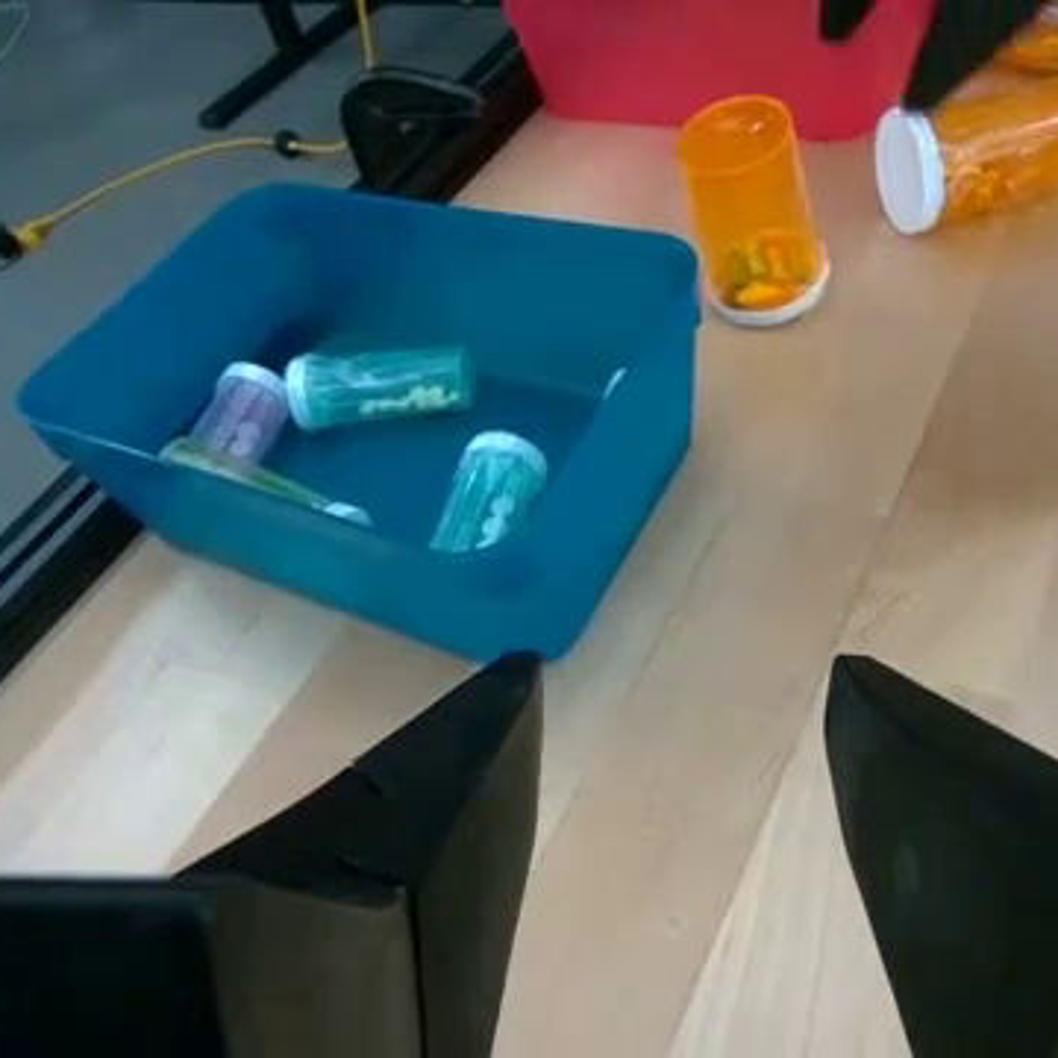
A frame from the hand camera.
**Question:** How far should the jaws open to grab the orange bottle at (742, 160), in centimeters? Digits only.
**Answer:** 3.9

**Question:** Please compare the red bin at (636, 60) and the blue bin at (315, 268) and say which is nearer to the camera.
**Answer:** blue bin

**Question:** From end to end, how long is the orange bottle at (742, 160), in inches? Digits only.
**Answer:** 3.0

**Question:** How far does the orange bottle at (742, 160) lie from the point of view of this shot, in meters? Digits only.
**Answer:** 0.322

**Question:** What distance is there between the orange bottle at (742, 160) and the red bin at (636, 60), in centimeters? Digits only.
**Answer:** 14.3

